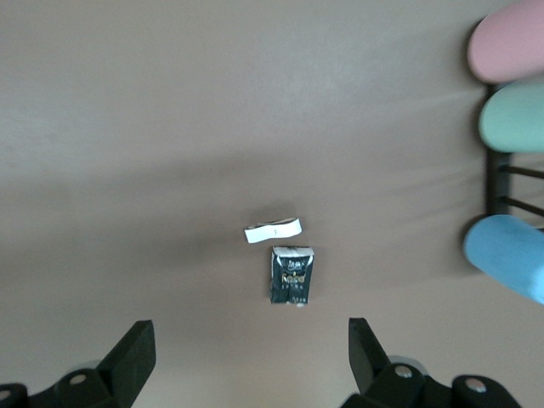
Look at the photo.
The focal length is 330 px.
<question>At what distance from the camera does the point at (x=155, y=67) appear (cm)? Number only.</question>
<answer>38</answer>
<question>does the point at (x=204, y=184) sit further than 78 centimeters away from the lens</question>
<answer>No.</answer>
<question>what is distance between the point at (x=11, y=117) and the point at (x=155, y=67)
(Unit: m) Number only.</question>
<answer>0.19</answer>
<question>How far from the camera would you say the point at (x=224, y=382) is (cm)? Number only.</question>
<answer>50</answer>
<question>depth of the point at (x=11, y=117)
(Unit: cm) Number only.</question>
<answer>40</answer>
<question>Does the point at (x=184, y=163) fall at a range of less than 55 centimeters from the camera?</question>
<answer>Yes.</answer>
